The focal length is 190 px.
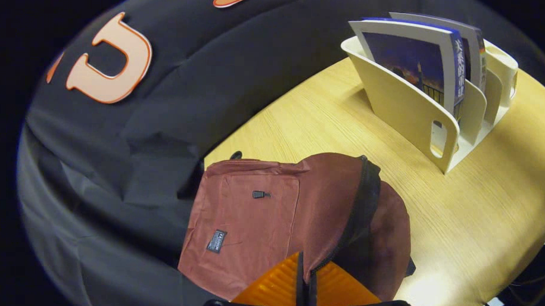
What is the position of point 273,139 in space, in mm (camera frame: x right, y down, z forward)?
(2, -41, 487)

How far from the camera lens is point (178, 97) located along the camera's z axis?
452 millimetres

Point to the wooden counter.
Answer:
(486,217)

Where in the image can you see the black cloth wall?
[117, 152]

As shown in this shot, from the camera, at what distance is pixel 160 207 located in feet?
1.800

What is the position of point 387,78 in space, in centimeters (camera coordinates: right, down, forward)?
(14.8, -12.2, 20.8)

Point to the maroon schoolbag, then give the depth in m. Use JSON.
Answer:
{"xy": [277, 217], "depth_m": 0.260}

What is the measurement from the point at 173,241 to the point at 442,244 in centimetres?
73.6

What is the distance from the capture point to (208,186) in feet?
1.174

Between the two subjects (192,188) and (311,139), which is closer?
(311,139)

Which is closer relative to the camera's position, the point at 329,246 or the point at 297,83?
the point at 329,246

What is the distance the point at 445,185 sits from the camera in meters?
0.189

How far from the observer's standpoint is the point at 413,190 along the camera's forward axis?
218mm

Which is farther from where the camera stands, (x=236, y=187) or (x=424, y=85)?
(x=236, y=187)

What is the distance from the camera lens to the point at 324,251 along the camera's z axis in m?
0.101

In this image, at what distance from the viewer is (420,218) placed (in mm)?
188

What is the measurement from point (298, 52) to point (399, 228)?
536 millimetres

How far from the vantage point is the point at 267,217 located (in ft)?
0.884

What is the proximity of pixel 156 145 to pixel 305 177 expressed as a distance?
0.494 m

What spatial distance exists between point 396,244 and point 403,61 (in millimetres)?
253

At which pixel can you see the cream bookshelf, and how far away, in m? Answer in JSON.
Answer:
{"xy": [414, 110], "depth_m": 0.198}
